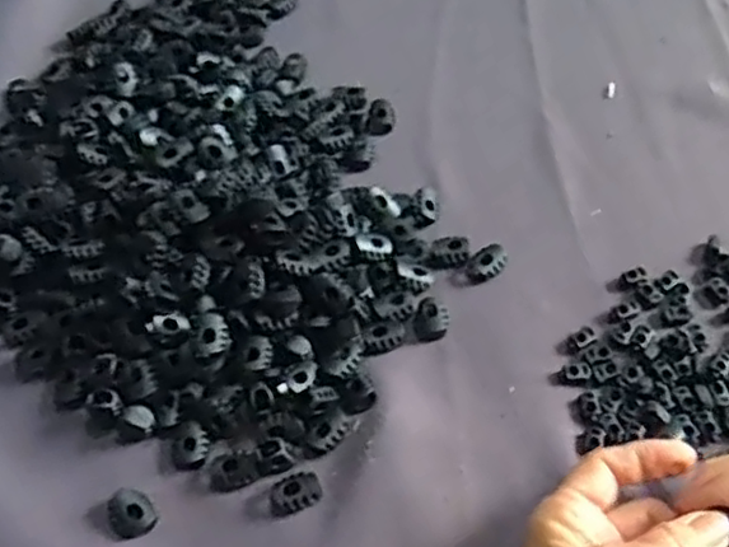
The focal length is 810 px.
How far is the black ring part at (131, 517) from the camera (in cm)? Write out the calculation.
Opposite edges: (105, 514), (157, 514)
Physical span ≈ 2.3 cm
Span in the image = 157 - 105 = 52 px
Depth = focal length × physical span / span in the image = 810 × 2.3 / 52 = 35.8 cm
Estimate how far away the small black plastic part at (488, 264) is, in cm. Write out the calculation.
Opposite edges: (466, 278), (505, 251)
Physical span ≈ 2.6 cm
Span in the image = √((505 - 466)² + (278 - 251)²) = 47 px
Depth = focal length × physical span / span in the image = 810 × 2.6 / 47 = 44.8 cm
